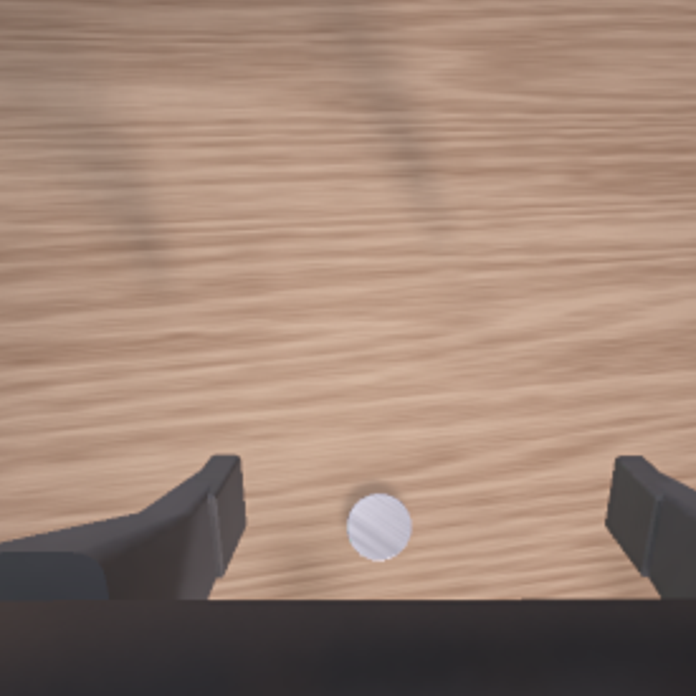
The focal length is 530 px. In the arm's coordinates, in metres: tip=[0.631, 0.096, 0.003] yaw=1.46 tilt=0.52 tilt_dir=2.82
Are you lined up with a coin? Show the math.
Coin: at (378, 527)
Where the gripper would land: (399, 493)
Offset right in the image ~ -0.006 m
Offset up in the image ~ -0.010 m
Image right, in the arm's axes = (cos(yaw), sin(yaw)) = (cos(1.46), sin(1.46)) = (0.111, 0.994)
Image up, in the arm's axes = (-sin(yaw), cos(yaw)) = (-0.994, 0.111)
Move = offset right * image right + offset up * image up = -0.006 * (0.111, 0.994) + (-0.010) * (-0.994, 0.111) = (0.009, -0.007) m
Goal = tip + move = (0.631, 0.096) + (0.009, -0.007) = (0.640, 0.089) m
Distance to move = sqrt(0.009**2 + (-0.007)**2) = 0.011 m
Lined up (within 0.02 m)? 0.011 < 0.02, so yes
